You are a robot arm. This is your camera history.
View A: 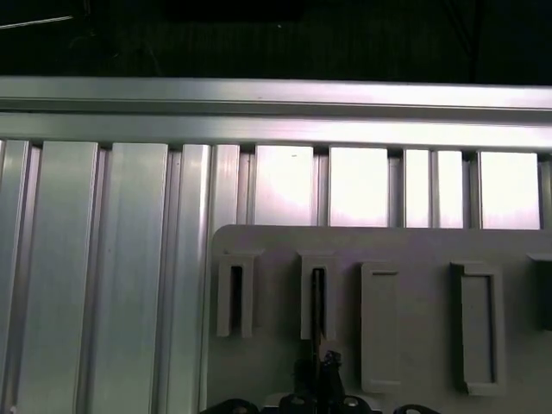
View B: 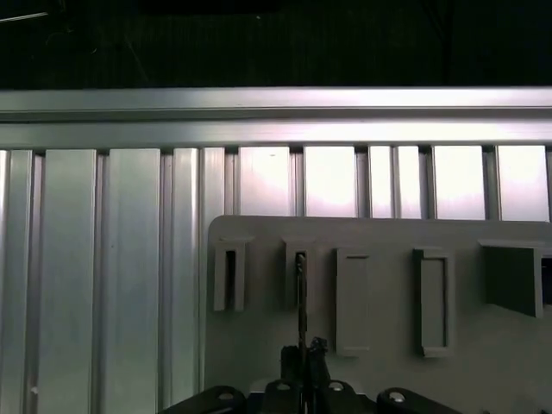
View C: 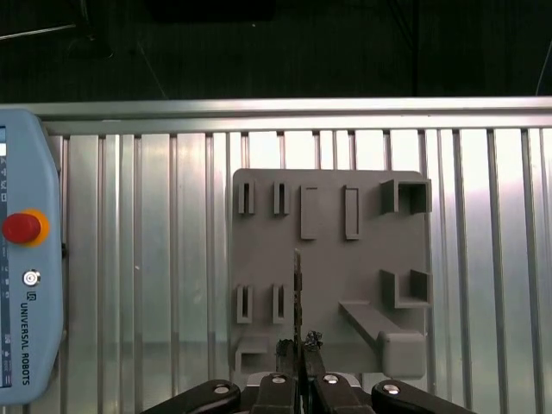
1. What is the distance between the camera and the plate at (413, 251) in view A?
16.9 cm
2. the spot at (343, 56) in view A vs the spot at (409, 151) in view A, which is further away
the spot at (343, 56) in view A
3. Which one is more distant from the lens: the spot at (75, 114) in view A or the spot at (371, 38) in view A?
the spot at (371, 38) in view A
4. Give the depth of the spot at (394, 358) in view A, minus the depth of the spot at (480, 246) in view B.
-3.9 cm
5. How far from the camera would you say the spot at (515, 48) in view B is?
100.5 cm
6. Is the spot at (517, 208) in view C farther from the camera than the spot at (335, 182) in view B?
yes
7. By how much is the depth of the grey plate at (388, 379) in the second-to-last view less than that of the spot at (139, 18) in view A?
76.8 cm
